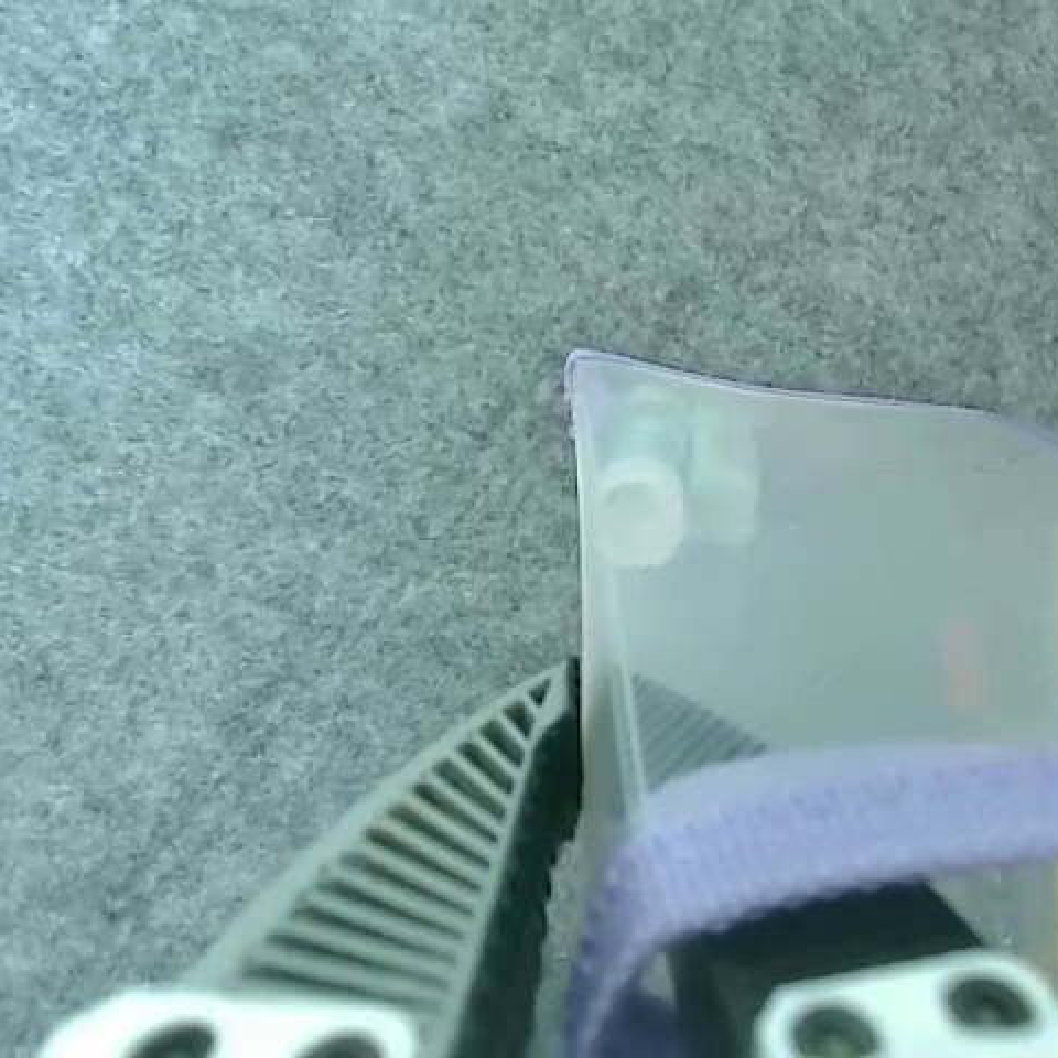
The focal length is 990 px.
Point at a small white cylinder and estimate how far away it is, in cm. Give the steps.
Pixel: (640, 499)
Endpoints: (600, 476), (682, 478)
Apparent span = sqrt((682 - 600)^2 + (478 - 476)^2) = 82 px
Actual span ≈ 2.2 cm
Distance = focal length * actual span / apparent span = 990 * 2.2 / 82 = 26.6 cm
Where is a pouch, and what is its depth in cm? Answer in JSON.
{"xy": [887, 620], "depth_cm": 26.9}
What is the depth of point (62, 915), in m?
0.240
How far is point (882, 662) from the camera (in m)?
0.267
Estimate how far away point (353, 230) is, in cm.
26.5
